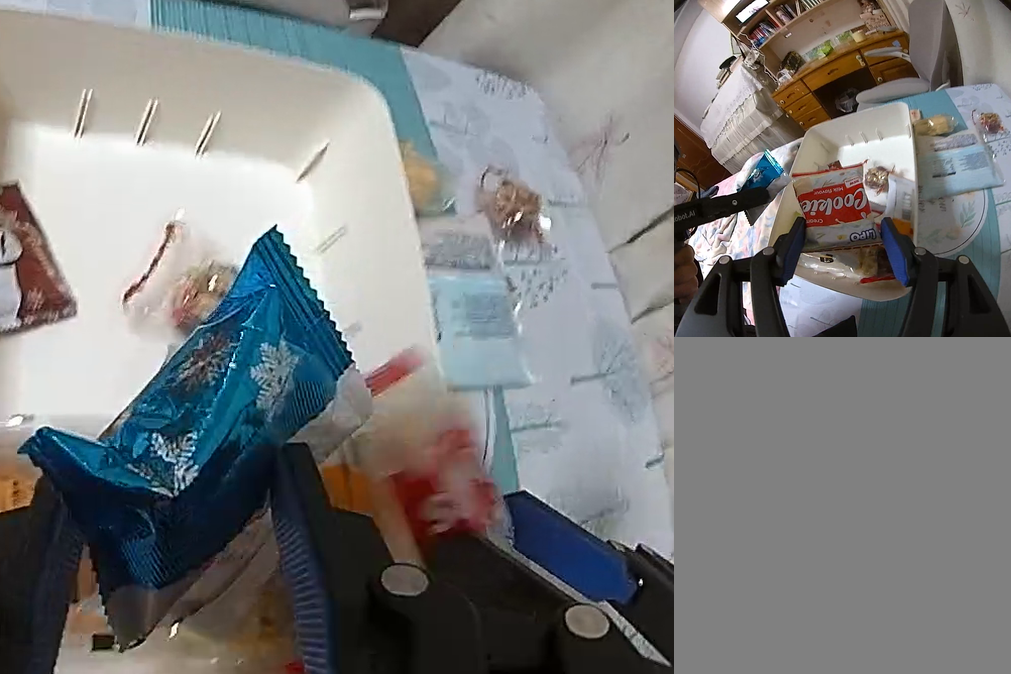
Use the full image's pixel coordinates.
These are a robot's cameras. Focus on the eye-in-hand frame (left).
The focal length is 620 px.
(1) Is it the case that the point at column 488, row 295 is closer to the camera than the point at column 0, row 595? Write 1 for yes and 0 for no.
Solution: 0
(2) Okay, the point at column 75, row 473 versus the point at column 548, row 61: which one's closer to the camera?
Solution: point at column 75, row 473
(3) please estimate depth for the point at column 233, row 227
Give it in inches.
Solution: 14.1
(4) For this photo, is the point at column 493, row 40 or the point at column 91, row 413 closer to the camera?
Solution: point at column 91, row 413
